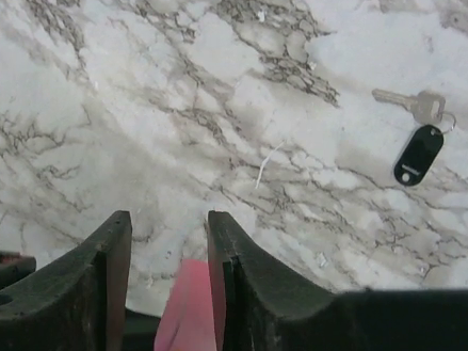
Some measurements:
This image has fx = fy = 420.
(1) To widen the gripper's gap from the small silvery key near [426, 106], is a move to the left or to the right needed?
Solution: left
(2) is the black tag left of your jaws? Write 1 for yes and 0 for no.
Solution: 0
